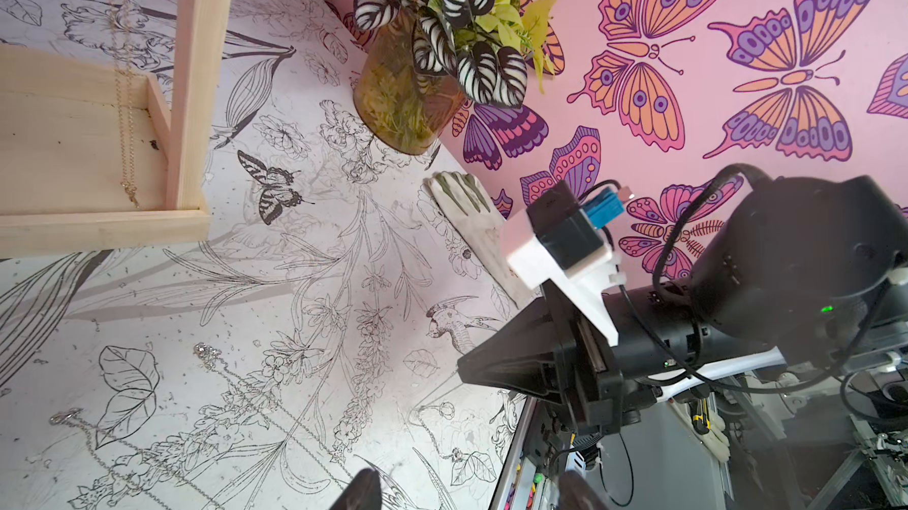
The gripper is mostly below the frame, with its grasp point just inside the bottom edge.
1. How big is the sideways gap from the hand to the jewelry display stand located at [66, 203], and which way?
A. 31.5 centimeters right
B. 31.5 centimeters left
B
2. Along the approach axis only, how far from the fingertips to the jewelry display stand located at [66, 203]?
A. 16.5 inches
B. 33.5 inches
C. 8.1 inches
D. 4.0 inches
C
